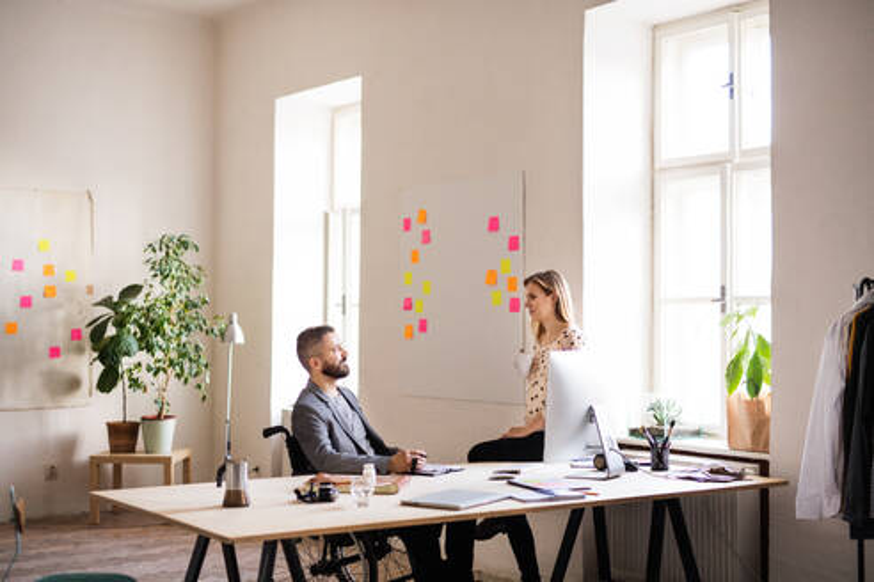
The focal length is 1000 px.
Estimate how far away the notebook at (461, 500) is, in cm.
317.0
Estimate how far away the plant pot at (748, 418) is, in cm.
425.0
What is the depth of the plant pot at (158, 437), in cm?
644.1
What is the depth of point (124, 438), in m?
6.484
